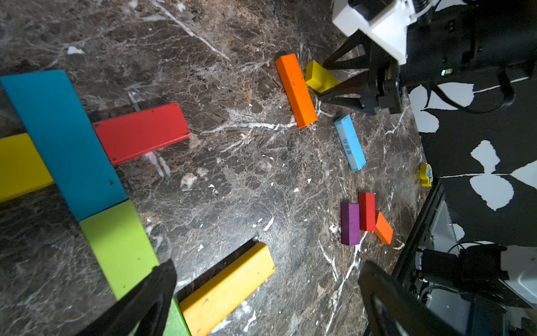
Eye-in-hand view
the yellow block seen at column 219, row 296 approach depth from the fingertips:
0.035 m
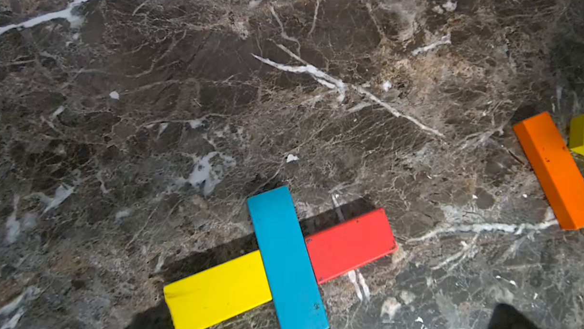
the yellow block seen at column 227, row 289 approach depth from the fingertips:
0.076 m
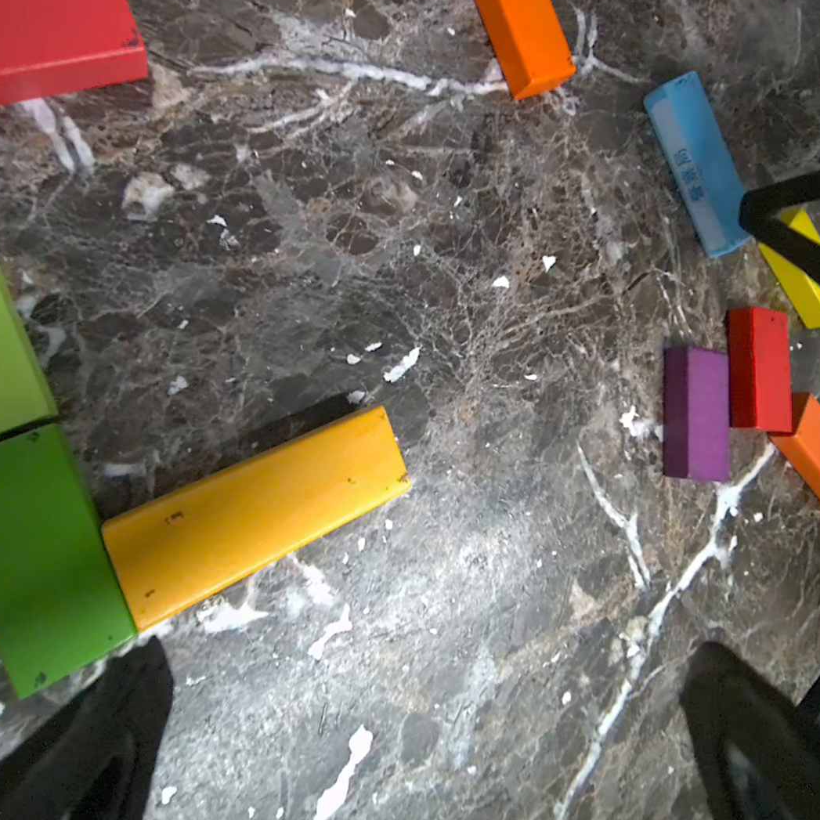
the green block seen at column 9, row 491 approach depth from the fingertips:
0.047 m
